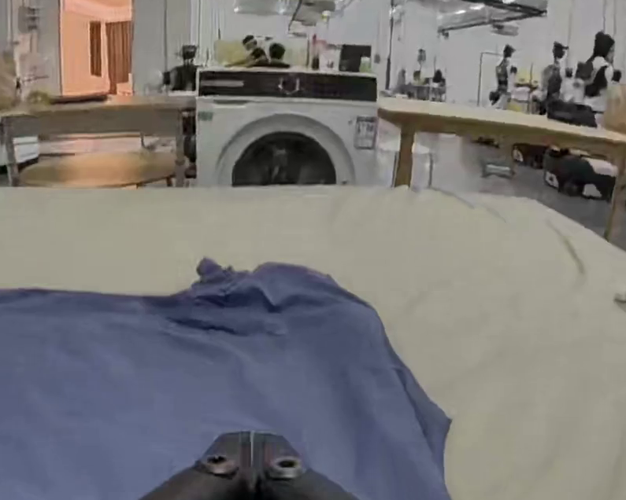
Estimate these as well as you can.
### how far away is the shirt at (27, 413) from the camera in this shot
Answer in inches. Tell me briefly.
The depth is 11.5 inches.

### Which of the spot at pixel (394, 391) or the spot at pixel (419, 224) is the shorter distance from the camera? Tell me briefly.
The spot at pixel (394, 391) is closer to the camera.

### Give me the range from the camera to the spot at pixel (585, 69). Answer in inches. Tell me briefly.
It's about 138.3 inches away.

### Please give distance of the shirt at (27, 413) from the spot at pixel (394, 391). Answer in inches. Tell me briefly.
My estimate is 11.7 inches.

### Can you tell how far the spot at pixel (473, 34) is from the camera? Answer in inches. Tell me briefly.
It's 267.9 inches away.

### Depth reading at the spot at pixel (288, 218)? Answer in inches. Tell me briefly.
Its depth is about 31.4 inches.

